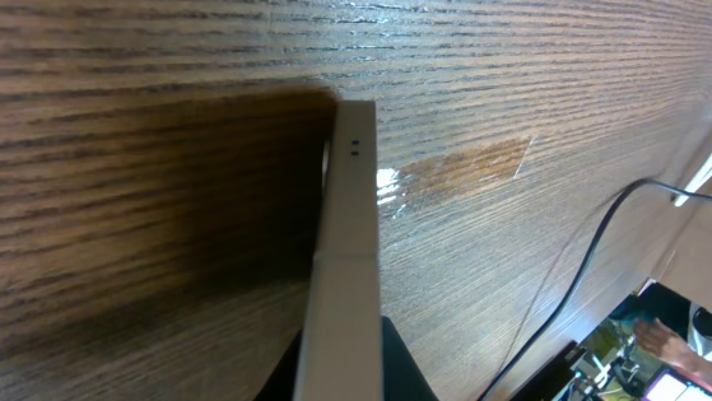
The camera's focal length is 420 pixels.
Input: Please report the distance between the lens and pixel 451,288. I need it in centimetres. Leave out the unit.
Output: 17.2
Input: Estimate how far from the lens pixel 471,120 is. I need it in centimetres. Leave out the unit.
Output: 11.6
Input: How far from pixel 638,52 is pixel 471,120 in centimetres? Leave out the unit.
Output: 10.9
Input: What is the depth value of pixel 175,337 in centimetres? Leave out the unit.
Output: 8.6
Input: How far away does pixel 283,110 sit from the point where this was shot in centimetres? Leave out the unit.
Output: 7.4
